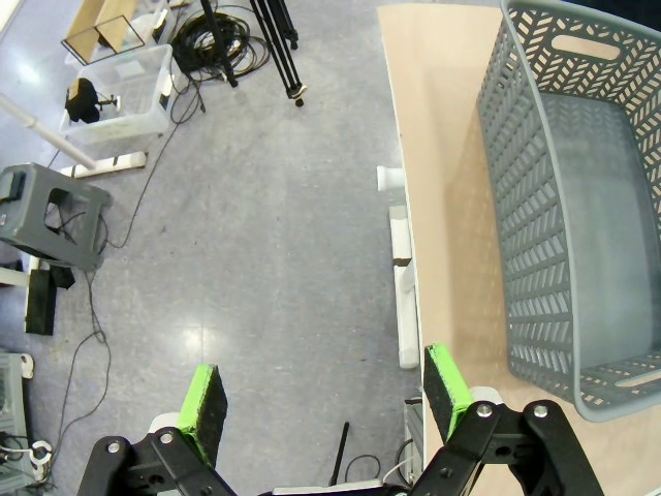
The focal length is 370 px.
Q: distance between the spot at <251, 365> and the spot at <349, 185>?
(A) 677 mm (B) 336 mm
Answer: (A) 677 mm
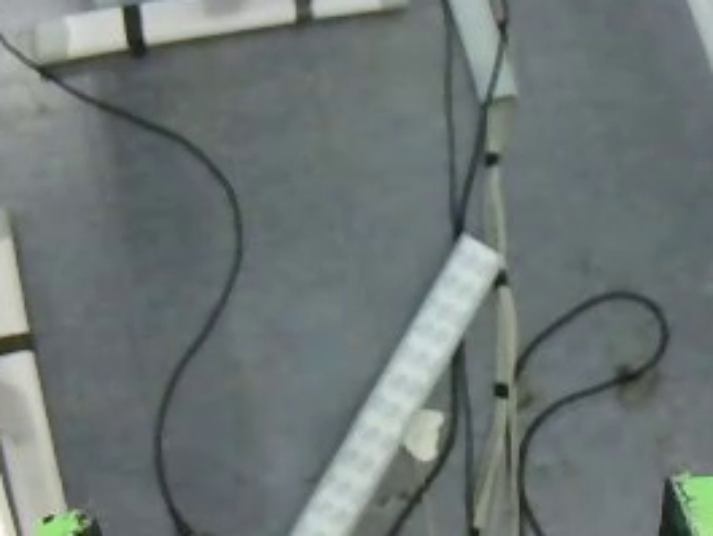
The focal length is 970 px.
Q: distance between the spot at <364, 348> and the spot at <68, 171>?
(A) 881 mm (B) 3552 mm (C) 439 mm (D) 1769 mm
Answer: (C) 439 mm
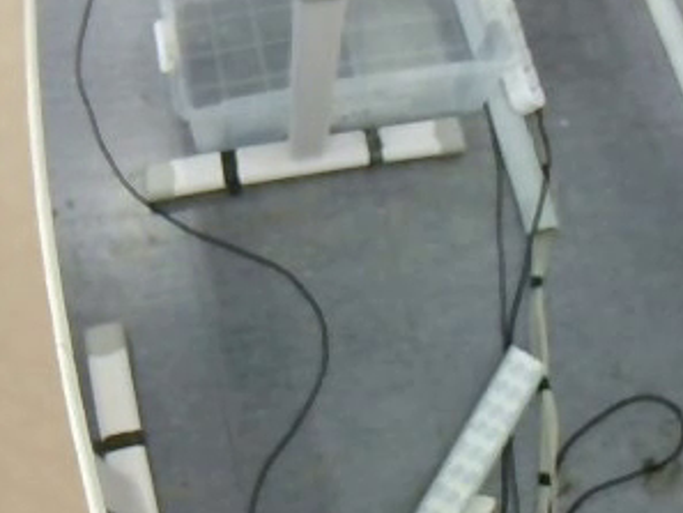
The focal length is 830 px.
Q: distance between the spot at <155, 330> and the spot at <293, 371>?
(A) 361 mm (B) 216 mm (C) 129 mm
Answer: (B) 216 mm
